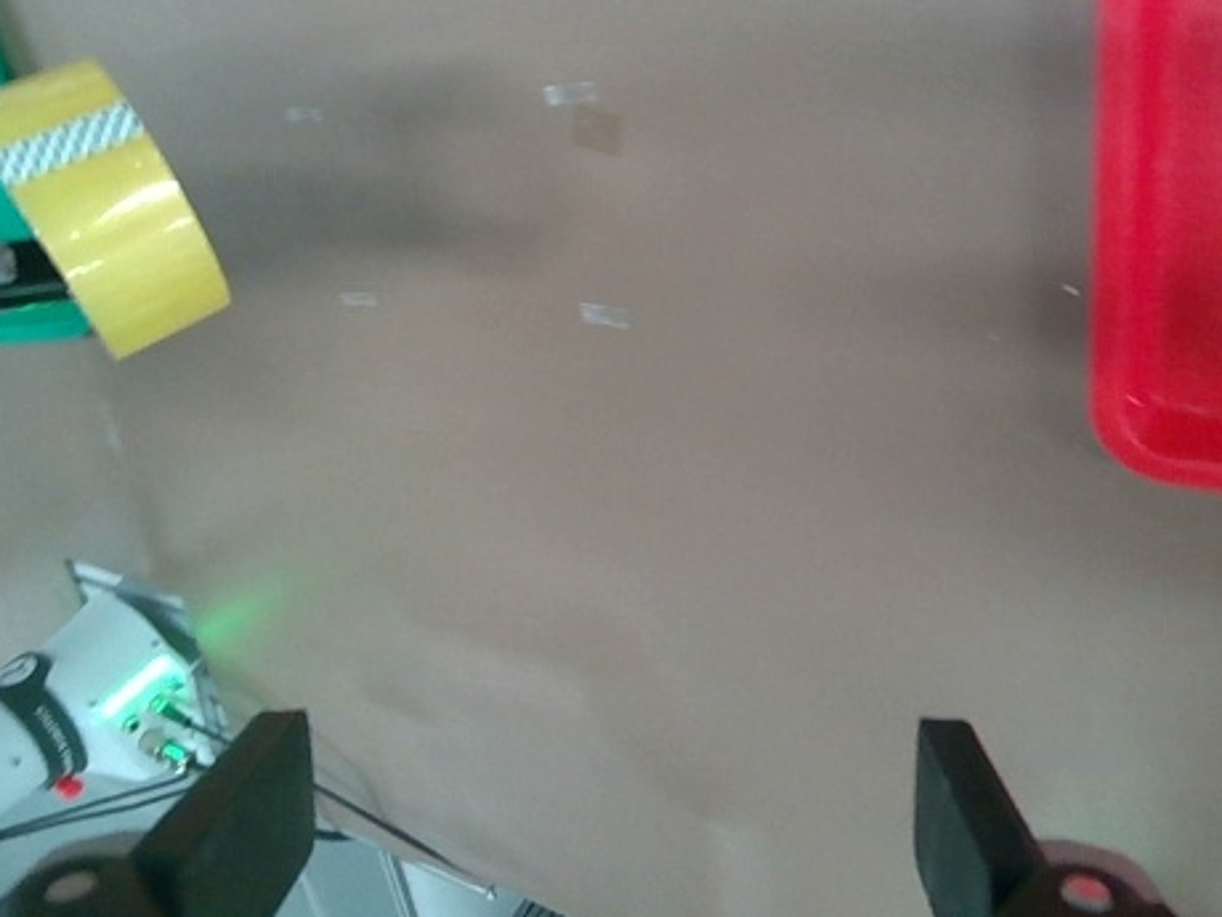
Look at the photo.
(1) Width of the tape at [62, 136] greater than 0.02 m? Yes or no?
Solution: Yes
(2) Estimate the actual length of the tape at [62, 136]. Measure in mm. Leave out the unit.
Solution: 100
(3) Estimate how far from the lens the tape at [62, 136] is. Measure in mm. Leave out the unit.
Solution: 354
